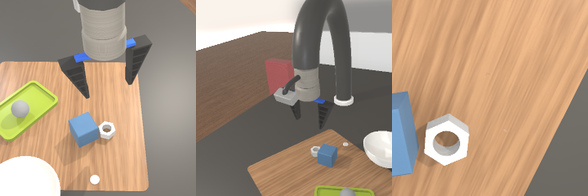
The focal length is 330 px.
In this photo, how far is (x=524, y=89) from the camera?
0.258m

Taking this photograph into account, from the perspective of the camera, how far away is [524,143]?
0.271 meters

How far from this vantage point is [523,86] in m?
0.258

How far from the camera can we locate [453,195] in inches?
10.96

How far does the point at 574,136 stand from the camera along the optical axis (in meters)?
0.275

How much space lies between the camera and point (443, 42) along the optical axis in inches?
9.54
